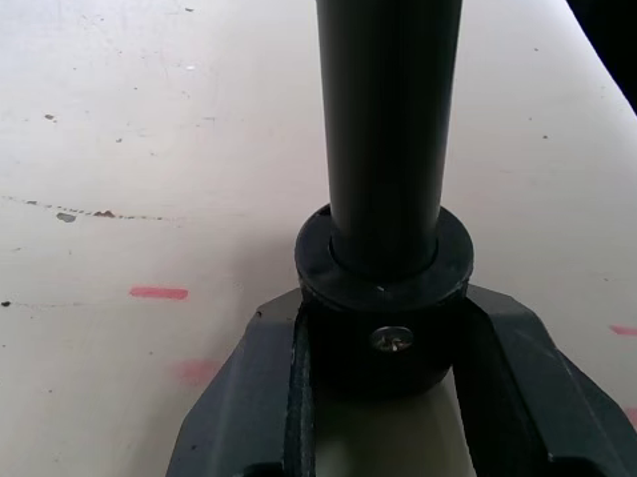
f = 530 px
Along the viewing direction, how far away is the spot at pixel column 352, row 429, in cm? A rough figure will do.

9cm

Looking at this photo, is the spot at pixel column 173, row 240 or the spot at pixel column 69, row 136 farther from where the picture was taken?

the spot at pixel column 69, row 136

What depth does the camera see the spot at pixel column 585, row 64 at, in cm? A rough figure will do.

19cm

